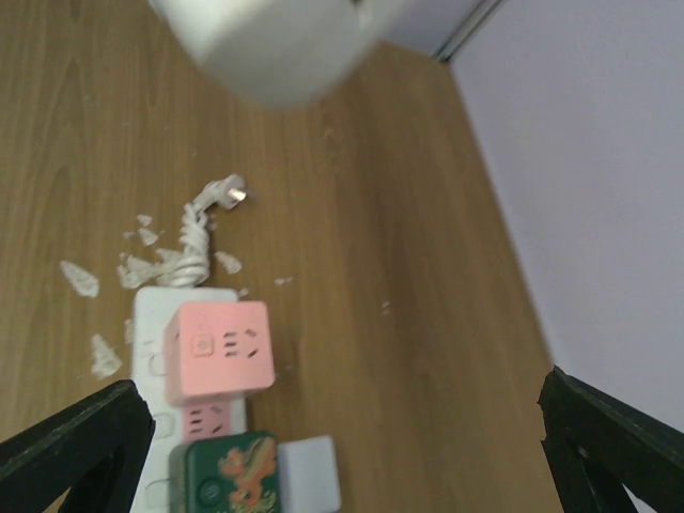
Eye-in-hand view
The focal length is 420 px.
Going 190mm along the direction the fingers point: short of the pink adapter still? no
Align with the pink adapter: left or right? left
